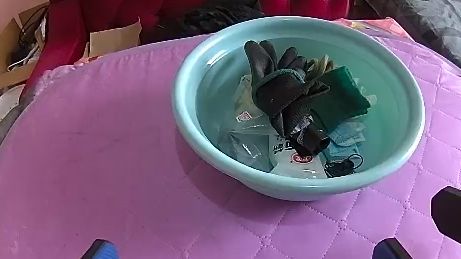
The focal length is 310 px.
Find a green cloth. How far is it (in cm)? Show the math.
Pixel: (343, 103)
Endpoints: (321, 75), (348, 118)
Size in the image = sqrt((348 - 321)^2 + (118 - 75)^2) = 51 px
Real size: about 6.0 cm
Depth = focal length * real size / size in the image = 310 * 6.0 / 51 = 36.5 cm
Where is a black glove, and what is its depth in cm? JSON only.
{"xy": [283, 94], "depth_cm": 28.1}
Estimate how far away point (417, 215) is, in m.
0.30
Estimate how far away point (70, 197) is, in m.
0.33
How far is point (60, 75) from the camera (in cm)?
46.1
